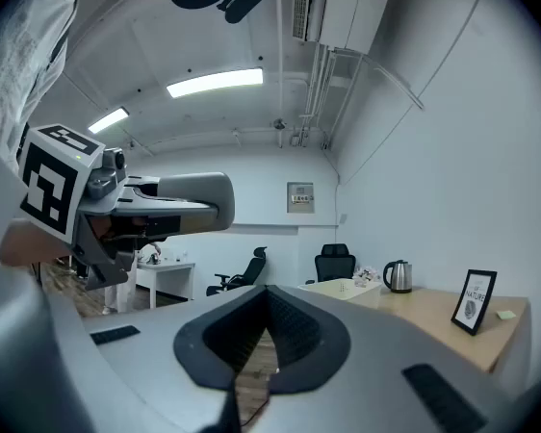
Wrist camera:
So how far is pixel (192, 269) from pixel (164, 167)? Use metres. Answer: 2.25
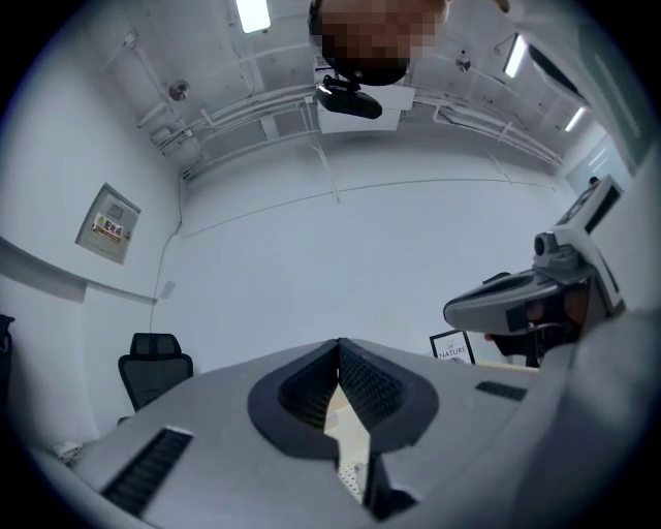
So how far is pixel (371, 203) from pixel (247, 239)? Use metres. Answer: 1.05
